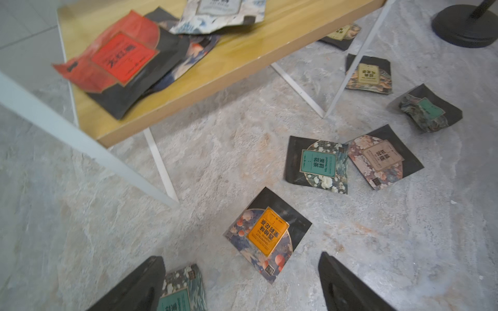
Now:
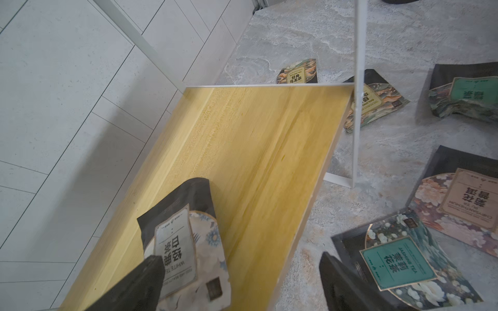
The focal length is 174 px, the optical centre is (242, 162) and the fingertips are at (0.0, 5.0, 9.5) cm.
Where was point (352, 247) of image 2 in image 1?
[299, 146]
